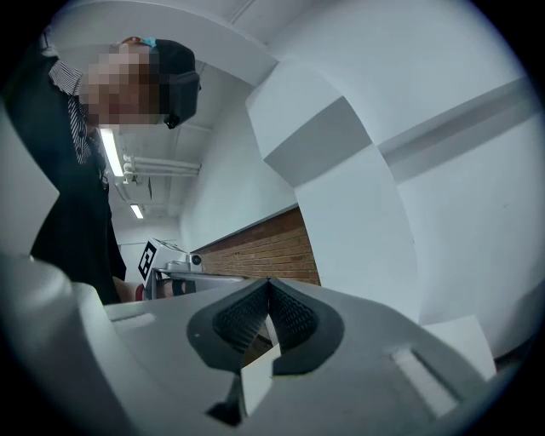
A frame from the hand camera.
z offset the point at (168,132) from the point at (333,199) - 1.06 m
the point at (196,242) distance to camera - 2.46 m
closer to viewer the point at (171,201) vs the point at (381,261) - The point at (381,261)
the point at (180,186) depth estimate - 2.87 m
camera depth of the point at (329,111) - 0.35 m
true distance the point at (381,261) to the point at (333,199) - 0.30 m
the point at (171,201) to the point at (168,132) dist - 2.48 m
